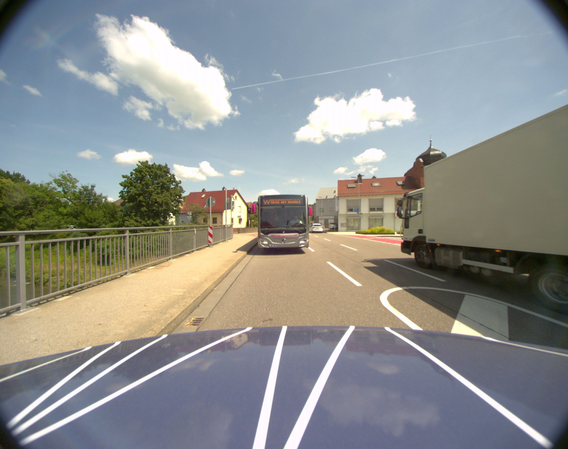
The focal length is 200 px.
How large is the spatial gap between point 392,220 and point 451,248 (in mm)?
29973

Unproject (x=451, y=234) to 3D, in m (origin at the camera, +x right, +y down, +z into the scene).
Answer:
(4.01, 0.18, 4.80)

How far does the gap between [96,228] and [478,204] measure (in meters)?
41.8

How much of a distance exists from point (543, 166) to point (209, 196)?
4621 centimetres

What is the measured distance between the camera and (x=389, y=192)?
31.3 m

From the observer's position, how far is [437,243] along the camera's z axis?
215 inches

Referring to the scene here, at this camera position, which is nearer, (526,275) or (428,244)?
(526,275)

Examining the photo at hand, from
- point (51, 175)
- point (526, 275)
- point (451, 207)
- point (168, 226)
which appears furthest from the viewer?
point (51, 175)

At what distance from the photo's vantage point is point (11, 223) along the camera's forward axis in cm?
3950

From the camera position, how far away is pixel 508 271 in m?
3.70

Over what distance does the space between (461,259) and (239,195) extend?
4270cm

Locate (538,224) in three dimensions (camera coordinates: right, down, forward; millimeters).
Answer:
(4036, -40, 3174)

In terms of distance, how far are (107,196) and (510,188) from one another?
1897 inches

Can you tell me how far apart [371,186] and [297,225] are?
27.9 m

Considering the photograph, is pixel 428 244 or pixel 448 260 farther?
pixel 428 244

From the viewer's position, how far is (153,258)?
263 inches

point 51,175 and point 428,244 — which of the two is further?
point 51,175

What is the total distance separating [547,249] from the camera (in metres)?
3.07

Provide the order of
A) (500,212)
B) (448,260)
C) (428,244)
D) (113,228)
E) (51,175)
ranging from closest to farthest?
(500,212)
(448,260)
(428,244)
(113,228)
(51,175)

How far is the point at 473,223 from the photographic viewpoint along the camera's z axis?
4.26m

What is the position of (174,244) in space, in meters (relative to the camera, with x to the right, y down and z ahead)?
(-4.44, 0.71, 8.00)

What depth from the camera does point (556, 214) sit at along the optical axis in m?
2.94

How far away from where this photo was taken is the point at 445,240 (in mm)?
5200
